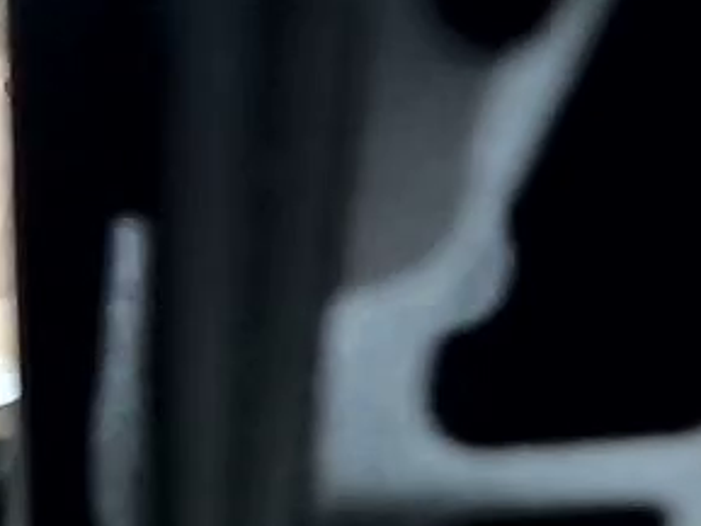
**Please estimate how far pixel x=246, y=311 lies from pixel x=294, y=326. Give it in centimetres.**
0.3 centimetres

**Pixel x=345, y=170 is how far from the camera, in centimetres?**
4.3 centimetres

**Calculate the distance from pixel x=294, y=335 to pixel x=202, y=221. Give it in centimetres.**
0.9 centimetres

